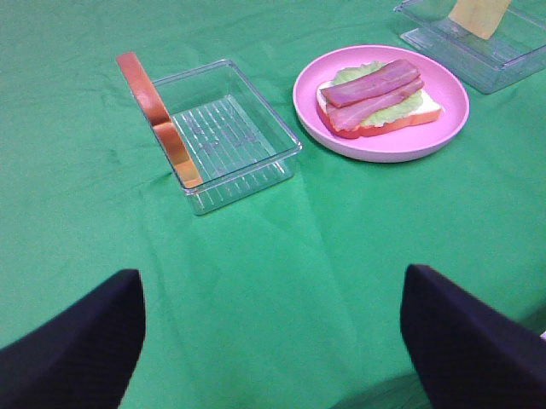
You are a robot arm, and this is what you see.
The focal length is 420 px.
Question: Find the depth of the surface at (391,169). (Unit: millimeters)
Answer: 478 mm.

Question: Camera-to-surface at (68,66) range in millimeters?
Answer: 631 mm.

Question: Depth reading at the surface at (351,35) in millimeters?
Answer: 668 mm.

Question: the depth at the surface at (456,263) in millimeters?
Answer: 399 mm.

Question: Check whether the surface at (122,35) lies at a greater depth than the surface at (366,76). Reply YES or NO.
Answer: YES.

